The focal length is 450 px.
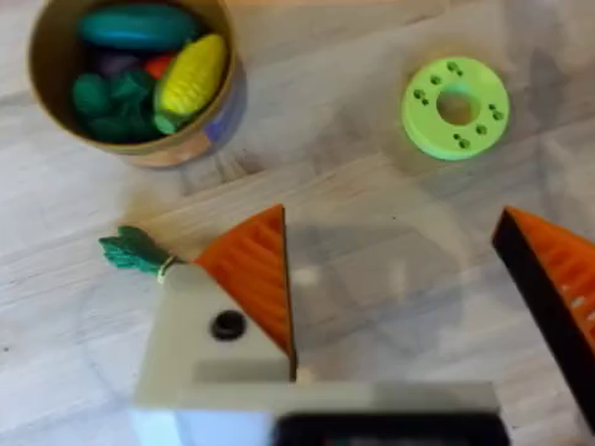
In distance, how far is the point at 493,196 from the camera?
1.349 feet

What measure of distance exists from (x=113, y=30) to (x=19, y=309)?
0.244 meters

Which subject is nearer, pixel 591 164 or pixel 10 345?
pixel 10 345

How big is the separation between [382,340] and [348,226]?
0.101 metres

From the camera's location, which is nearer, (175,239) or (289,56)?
(175,239)

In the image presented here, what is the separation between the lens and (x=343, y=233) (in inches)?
15.65

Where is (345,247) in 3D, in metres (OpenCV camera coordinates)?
(0.042, 0.021, 0.395)

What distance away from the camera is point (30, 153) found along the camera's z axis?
0.403 meters

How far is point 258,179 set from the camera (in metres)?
0.406

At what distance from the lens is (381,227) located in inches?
15.76

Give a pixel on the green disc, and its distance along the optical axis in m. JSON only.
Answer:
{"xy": [456, 105], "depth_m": 0.432}

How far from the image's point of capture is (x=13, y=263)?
0.381m

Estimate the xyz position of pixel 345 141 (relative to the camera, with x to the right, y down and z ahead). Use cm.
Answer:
(4.4, -7.5, 41.7)

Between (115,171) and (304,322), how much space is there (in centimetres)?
21.5

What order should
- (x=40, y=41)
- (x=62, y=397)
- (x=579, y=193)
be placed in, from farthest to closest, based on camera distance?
(x=579, y=193)
(x=62, y=397)
(x=40, y=41)

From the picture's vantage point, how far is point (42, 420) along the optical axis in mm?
356

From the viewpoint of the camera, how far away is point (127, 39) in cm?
36.2

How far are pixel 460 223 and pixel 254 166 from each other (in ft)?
0.624
